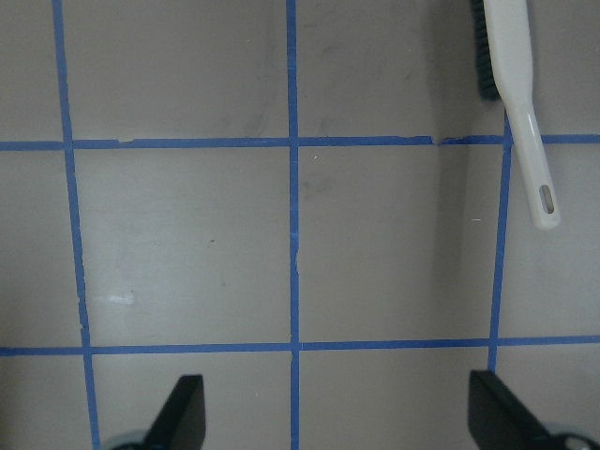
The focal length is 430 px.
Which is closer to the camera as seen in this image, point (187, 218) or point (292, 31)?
point (292, 31)

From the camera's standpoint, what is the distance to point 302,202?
48.7 cm

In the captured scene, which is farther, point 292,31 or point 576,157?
point 576,157

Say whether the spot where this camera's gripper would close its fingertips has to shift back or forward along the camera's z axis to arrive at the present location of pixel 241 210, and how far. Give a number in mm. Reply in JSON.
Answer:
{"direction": "forward", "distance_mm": 326}

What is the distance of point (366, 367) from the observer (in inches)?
20.56

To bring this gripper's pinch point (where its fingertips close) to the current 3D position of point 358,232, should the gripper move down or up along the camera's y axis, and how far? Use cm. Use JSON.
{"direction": "up", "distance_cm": 4.9}

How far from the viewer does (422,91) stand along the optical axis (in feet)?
1.54

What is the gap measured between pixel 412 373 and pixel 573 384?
204 millimetres

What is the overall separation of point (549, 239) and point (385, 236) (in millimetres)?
192

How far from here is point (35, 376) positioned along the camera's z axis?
51.1 cm

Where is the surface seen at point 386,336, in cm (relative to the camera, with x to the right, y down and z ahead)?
(9.7, 13.6, 51.6)

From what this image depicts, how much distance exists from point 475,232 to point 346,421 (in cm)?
27.7

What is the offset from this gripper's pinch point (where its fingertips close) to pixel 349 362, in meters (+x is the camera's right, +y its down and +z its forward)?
(0.042, 0.109, 0.361)

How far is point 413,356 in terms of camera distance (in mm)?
522

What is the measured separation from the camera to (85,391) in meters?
0.52

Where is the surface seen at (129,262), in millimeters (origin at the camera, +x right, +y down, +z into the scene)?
(-200, 47, 492)

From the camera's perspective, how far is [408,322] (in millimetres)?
514

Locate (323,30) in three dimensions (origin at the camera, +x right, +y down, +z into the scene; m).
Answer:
(0.019, -0.202, 0.457)

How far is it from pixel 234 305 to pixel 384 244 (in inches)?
7.38

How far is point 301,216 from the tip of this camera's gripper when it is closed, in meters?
0.34

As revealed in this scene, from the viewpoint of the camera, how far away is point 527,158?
16.20 inches

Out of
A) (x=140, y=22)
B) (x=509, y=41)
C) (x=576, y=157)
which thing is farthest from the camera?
(x=576, y=157)

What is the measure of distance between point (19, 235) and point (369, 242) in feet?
1.29

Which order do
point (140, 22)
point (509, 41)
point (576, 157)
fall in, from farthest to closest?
point (576, 157) > point (140, 22) > point (509, 41)

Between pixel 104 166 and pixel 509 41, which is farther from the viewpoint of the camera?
pixel 104 166

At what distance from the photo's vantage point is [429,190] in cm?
48.9

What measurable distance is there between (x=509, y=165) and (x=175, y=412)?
46.8 centimetres
